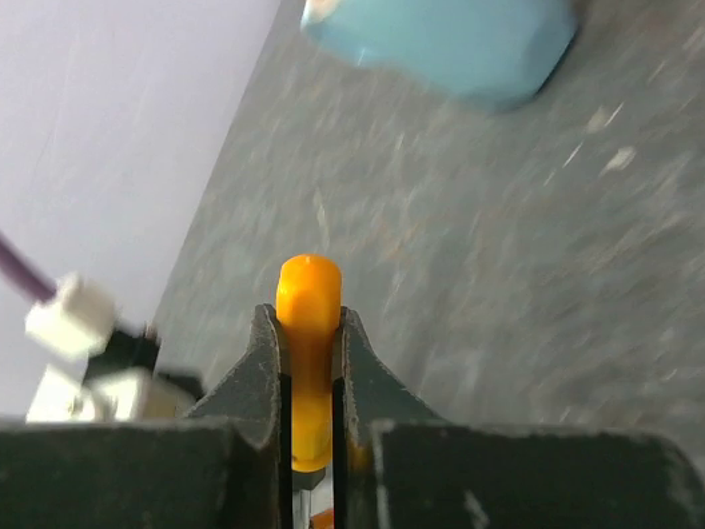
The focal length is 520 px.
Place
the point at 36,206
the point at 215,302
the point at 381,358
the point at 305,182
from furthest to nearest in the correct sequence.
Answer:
the point at 36,206 → the point at 215,302 → the point at 305,182 → the point at 381,358

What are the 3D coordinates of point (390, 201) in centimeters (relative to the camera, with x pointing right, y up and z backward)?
(2.4, 4.0, -33.3)

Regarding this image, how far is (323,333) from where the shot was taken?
12.3cm

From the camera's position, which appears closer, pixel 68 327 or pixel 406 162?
pixel 68 327

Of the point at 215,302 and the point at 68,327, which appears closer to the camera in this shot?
the point at 68,327

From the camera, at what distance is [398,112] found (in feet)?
1.190

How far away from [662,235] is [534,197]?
62 millimetres

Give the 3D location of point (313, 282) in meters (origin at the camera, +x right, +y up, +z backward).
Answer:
(-0.009, -0.004, -0.118)

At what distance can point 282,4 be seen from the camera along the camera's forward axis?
719 mm

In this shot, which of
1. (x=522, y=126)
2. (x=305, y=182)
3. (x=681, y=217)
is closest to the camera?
(x=681, y=217)

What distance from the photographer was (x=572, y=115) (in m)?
0.239

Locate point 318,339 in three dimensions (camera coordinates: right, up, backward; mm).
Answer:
(-8, -18, -124)

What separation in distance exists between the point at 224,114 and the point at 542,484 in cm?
82.4

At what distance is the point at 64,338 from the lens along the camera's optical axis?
14.6 centimetres

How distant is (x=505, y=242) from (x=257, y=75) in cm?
55.7

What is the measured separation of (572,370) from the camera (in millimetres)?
198

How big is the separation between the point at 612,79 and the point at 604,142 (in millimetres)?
31

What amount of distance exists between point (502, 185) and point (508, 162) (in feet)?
0.040

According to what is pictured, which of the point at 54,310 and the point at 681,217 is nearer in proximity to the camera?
the point at 54,310

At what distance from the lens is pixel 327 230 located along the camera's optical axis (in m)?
0.387

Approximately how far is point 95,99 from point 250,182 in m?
0.310

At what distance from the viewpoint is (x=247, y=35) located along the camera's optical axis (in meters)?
0.794

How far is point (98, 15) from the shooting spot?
687 millimetres
